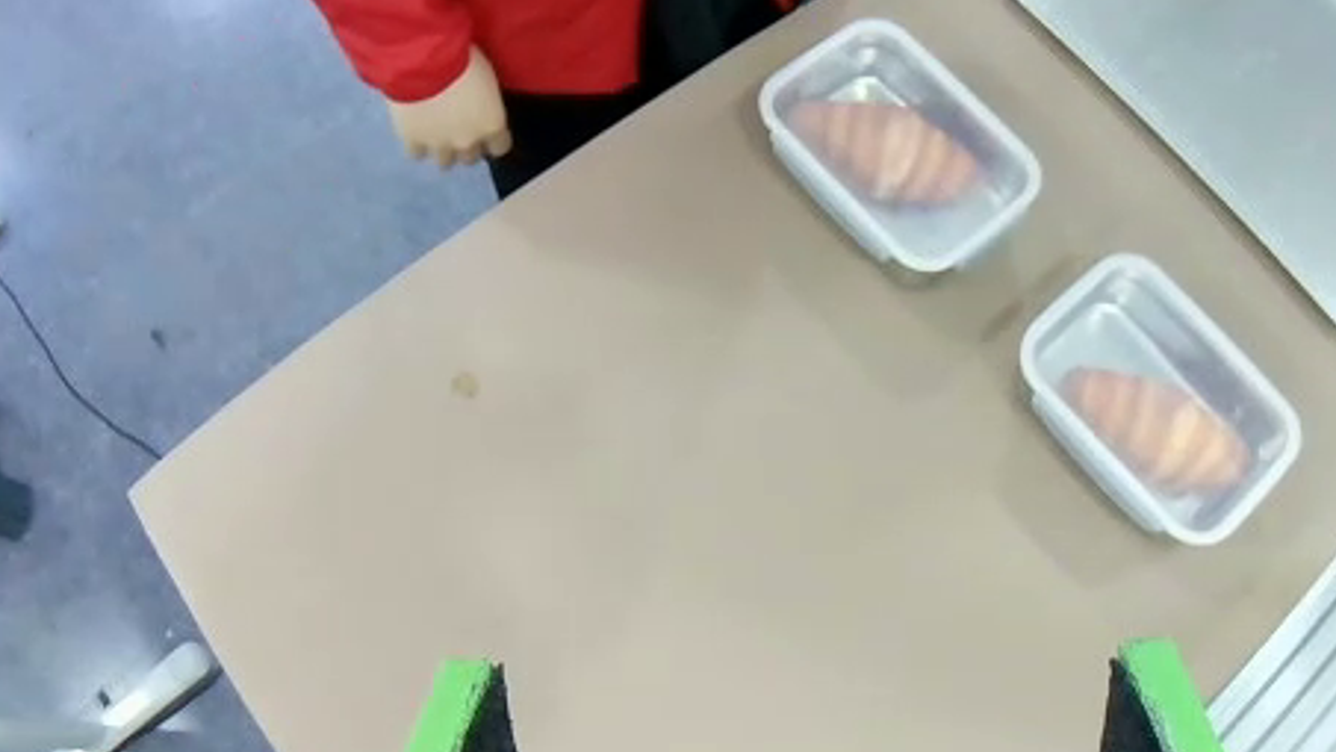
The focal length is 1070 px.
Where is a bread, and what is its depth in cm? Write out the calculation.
Pixel: (886, 151)
Edges: (812, 101), (959, 199)
Span in the image = √((959 − 812)² + (199 − 101)²) = 177 px
Physical span ≈ 13.3 cm
Distance = focal length × physical span / span in the image = 1070 × 13.3 / 177 = 80.4 cm
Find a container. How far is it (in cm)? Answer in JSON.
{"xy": [1128, 322], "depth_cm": 76.3}
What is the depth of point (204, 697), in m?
1.422
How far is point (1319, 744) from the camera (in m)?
0.816
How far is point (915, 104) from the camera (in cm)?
80.2
